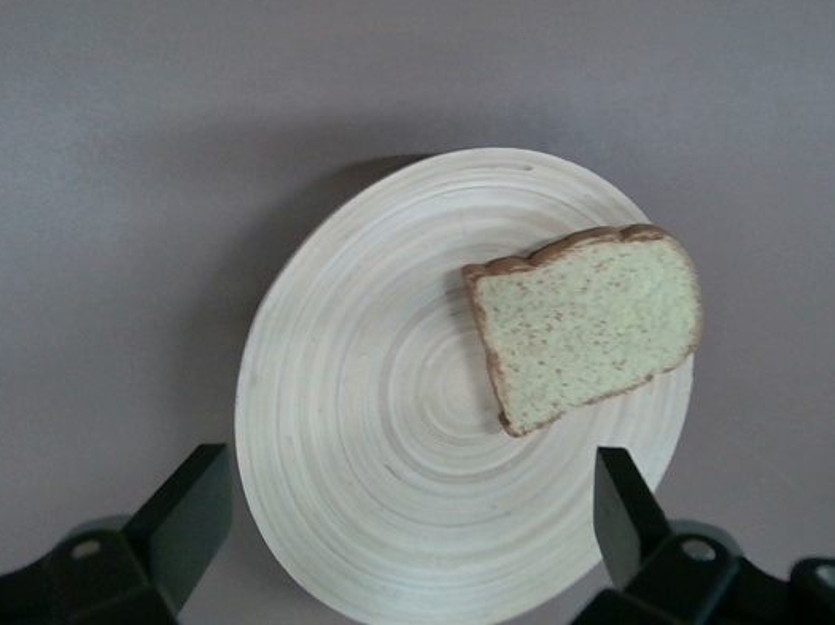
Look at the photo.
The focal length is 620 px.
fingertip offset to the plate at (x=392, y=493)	Left 2.7 cm, down 10.7 cm and forward 20.8 cm
